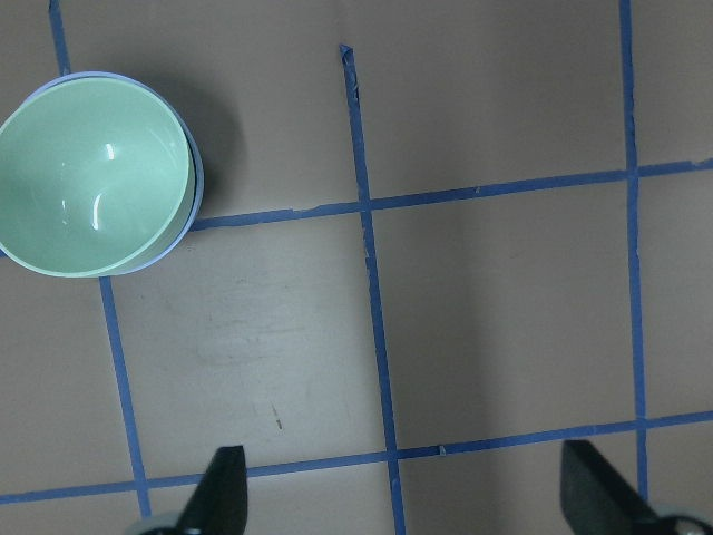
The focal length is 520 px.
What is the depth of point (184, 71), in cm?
43.5
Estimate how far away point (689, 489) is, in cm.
53.4
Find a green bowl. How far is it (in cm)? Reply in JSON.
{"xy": [89, 190], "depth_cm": 44.8}
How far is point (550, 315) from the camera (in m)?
0.49
